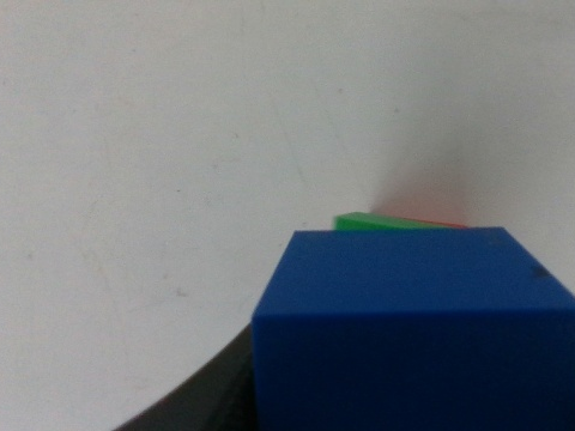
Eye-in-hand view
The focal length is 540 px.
Query: how should the end effector move to reach the blue cube located at [418, 325], relative to itself
Roughly is fine.
Result: right: 0.00 m, then up: 0.02 m, then back: 0.02 m
